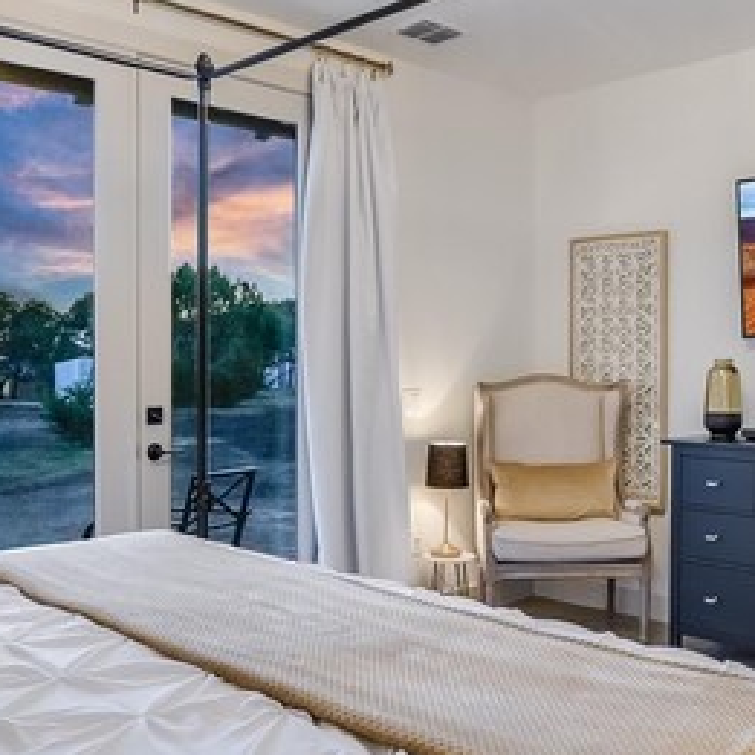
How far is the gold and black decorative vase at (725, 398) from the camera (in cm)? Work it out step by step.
Endpoints: (723, 357), (722, 439)
Real size ≈ 35.5 cm
Apparent size = √((723 - 722)² + (439 - 357)²) = 82 px
Focal length ≈ 960 px
Distance = focal length · real size / apparent size = 960 · 35.5 / 82 = 415.6 cm
